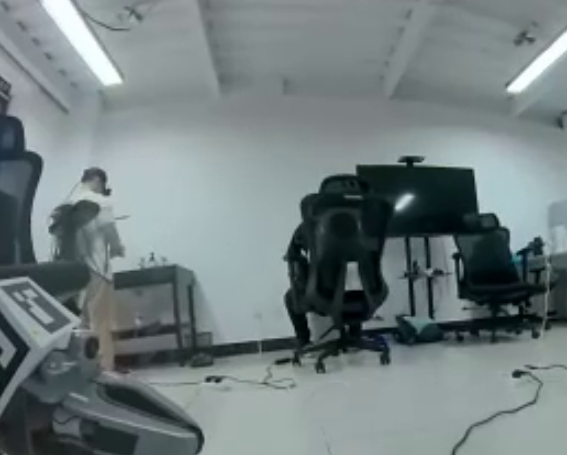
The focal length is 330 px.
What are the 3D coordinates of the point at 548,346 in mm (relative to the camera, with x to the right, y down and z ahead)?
(1659, 657, 1564)

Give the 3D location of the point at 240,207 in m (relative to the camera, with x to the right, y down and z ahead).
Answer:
(-0.428, -0.201, 3.529)

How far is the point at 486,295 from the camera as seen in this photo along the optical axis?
7.357 feet

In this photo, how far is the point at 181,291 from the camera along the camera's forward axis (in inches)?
116.55

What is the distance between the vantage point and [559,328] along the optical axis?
7.594ft

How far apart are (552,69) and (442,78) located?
1.25m

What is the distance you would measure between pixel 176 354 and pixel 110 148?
2356 mm

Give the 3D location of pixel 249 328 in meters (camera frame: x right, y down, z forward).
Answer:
(-0.362, 0.970, 3.235)

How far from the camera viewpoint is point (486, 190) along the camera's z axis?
11.590 feet

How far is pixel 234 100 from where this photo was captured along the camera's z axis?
12.683 feet

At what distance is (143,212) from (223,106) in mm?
1381

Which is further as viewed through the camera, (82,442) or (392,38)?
(392,38)

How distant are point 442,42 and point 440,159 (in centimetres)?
125.0

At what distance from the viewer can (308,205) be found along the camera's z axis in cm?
184.7

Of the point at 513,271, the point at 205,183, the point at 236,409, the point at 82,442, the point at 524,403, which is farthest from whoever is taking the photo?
the point at 205,183

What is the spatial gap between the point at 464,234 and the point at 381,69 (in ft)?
6.78

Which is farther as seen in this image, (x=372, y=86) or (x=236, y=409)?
(x=372, y=86)

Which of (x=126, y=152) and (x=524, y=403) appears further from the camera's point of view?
(x=126, y=152)

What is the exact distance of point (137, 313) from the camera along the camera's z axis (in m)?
2.86

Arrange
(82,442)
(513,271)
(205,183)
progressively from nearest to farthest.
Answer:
(82,442) < (513,271) < (205,183)

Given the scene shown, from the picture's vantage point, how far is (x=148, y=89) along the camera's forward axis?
374.0 centimetres

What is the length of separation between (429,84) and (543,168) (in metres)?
1.82

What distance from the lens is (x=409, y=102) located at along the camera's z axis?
386.5 centimetres
